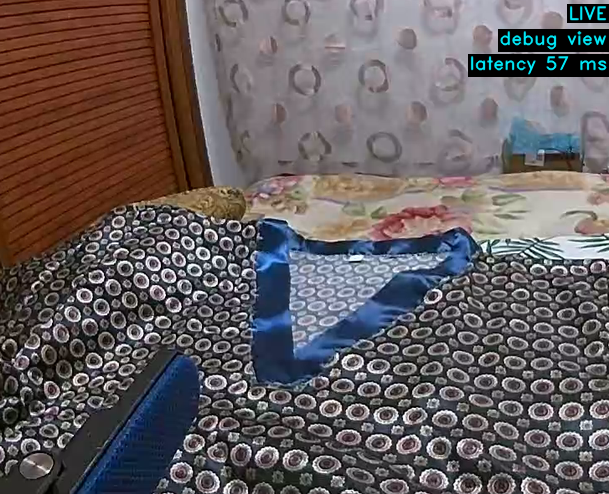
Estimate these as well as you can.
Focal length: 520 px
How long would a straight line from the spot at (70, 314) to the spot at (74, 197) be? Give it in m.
The distance separating the spot at (70, 314) and the spot at (74, 197) is roughly 0.82 metres.
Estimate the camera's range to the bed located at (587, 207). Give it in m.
The distance between the lens and the bed located at (587, 207) is 1.19 metres.
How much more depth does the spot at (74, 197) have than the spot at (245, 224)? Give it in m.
The spot at (74, 197) is more remote from the camera than the spot at (245, 224) by 0.59 metres.
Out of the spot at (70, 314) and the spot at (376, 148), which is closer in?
In the depth comparison of the spot at (70, 314) and the spot at (376, 148), the closer one is the spot at (70, 314).
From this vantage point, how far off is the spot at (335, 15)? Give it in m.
The depth of the spot at (335, 15) is 2.10 metres.
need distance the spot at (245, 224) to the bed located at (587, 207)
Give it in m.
The distance from the spot at (245, 224) to the bed located at (587, 207) is 0.98 metres.
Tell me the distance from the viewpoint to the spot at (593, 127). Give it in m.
Along the camera's viewing axis, the spot at (593, 127) is 1.85 metres out.
